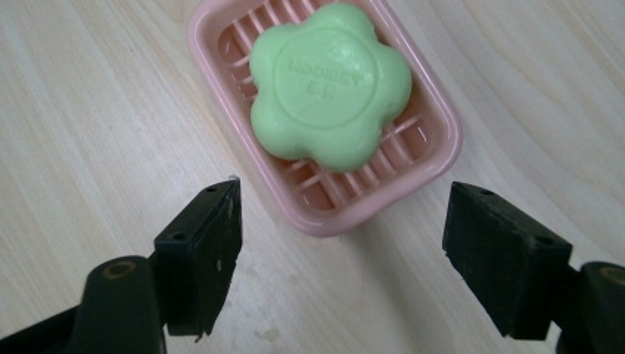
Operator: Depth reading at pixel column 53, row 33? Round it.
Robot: Maybe 18 cm.
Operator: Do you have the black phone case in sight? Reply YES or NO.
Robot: NO
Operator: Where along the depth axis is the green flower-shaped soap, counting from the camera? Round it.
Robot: Around 12 cm.
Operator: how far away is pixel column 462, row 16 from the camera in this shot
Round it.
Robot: The depth is 17 cm.
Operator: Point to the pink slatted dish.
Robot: column 434, row 158
